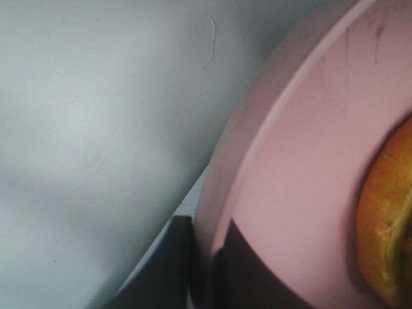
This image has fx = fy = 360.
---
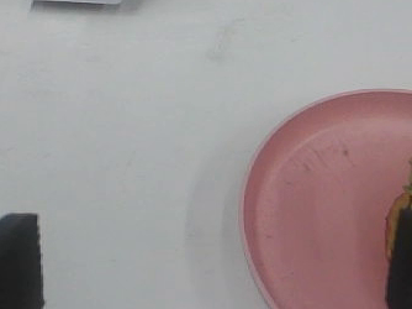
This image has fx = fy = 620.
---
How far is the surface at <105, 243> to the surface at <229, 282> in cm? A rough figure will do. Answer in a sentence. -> Taking depth into account, the surface at <105, 243> and the surface at <229, 282> are 8cm apart.
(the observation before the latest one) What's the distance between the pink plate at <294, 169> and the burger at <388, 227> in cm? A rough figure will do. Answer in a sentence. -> The real-world distance between the pink plate at <294, 169> and the burger at <388, 227> is approximately 4cm.
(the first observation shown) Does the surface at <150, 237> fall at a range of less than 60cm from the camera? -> Yes.
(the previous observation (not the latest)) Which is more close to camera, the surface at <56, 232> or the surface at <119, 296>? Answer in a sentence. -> Measured from the camera, the closer of the surface at <56, 232> and the surface at <119, 296> is the surface at <119, 296>.
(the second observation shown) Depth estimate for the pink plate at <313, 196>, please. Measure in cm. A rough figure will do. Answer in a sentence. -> Looking through the camera, the pink plate at <313, 196> is about 42cm away.
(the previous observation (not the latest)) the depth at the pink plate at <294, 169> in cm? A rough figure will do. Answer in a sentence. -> By my estimate, the pink plate at <294, 169> is 12cm from the camera.
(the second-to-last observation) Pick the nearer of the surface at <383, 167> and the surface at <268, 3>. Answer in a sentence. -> Of the two, the surface at <383, 167> and the surface at <268, 3>, the one nearest the camera is the surface at <383, 167>.
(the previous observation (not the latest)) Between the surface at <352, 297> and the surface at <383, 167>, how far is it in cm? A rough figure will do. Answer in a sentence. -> distance from the surface at <383, 167> to the surface at <352, 297> is roughly 5cm
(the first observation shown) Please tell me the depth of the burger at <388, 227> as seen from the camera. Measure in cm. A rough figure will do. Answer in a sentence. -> From where the picture was taken, the burger at <388, 227> is about 13cm away.
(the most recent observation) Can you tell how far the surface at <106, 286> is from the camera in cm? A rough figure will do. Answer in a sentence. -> The surface at <106, 286> is at a depth of 39cm.
